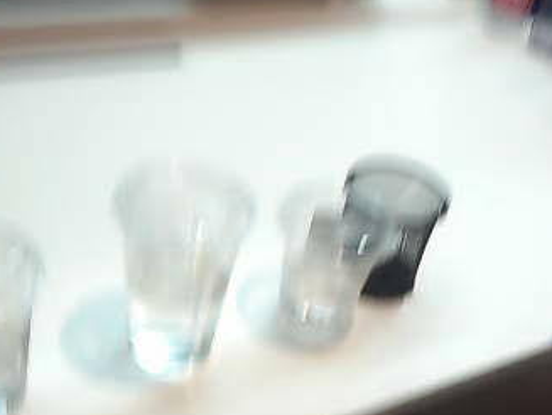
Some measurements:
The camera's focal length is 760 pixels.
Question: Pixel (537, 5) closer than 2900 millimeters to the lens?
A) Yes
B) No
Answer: A

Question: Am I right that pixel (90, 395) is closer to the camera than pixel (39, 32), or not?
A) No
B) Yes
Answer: B

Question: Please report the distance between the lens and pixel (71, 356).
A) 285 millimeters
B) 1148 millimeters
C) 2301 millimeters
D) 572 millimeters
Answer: D

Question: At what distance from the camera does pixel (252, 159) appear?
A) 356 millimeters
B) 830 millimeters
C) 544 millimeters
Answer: B

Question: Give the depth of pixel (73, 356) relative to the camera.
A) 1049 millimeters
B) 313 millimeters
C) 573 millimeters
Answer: C

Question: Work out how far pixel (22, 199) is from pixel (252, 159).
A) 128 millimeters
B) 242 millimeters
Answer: B

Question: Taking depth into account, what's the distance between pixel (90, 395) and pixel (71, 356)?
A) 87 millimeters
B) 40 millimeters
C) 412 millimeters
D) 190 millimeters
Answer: B

